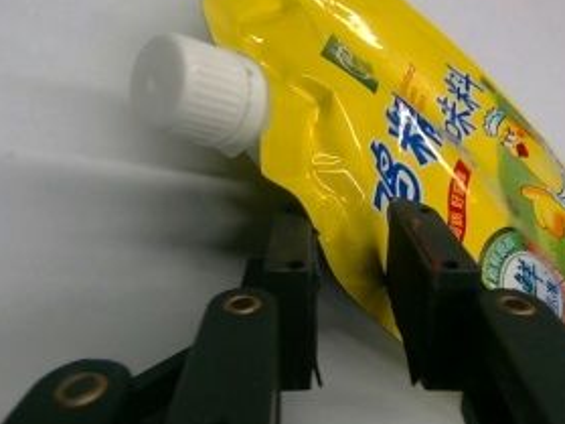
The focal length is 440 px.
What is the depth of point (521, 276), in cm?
11.3
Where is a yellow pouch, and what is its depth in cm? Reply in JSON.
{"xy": [393, 124], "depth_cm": 11.2}
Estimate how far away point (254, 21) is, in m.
0.108
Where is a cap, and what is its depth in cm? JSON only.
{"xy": [197, 84], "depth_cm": 7.9}
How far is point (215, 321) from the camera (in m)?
0.063
